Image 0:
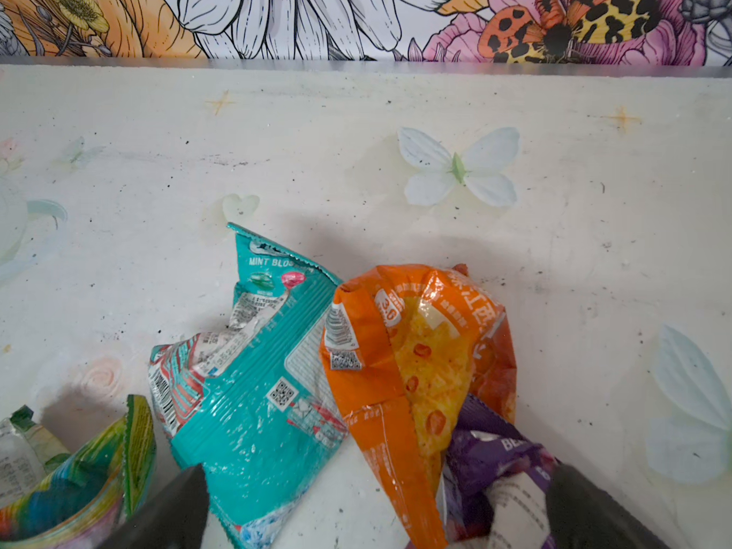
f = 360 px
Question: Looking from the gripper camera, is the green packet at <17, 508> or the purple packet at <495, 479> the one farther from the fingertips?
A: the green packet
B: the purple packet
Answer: A: the green packet

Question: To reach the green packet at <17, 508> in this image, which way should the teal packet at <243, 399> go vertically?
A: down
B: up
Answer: A: down

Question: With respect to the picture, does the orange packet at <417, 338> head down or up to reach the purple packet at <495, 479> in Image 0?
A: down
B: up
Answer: A: down

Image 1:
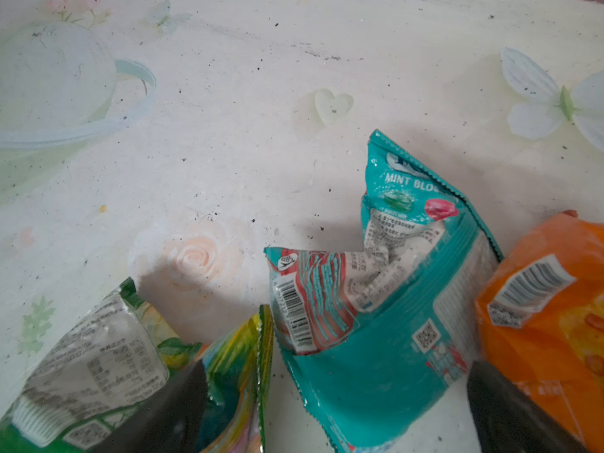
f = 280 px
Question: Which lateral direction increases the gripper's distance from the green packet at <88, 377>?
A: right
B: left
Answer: A: right

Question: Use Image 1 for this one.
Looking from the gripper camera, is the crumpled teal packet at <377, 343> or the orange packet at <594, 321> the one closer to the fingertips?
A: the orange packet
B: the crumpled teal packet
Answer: B: the crumpled teal packet

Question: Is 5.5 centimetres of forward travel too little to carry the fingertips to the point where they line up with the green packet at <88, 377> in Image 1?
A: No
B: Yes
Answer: A: No

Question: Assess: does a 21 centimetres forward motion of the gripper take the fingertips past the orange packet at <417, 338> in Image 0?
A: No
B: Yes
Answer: B: Yes

